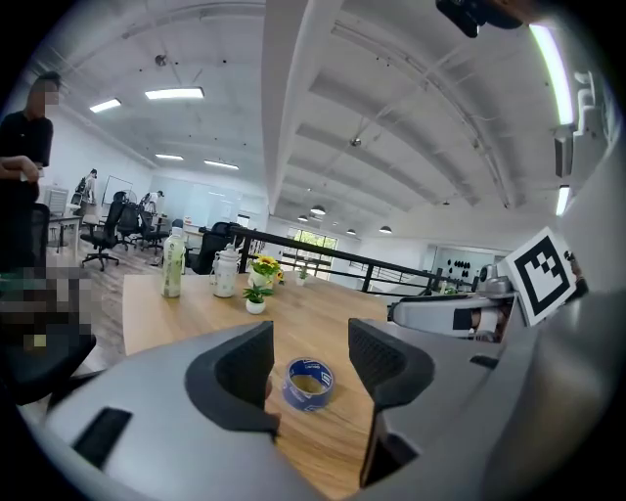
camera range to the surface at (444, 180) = 3.135 meters.
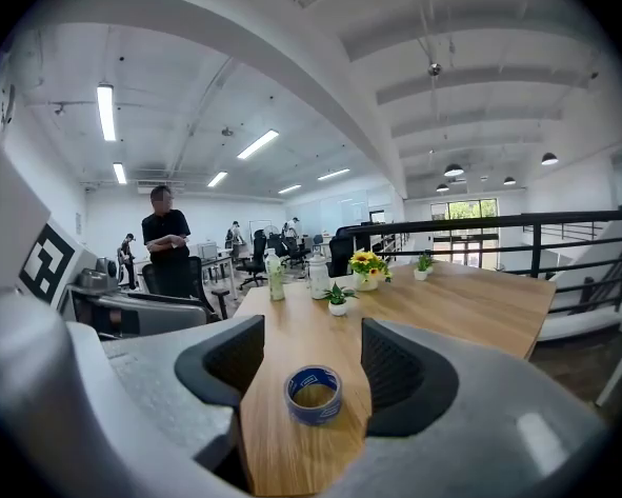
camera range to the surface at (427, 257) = 0.673 meters.
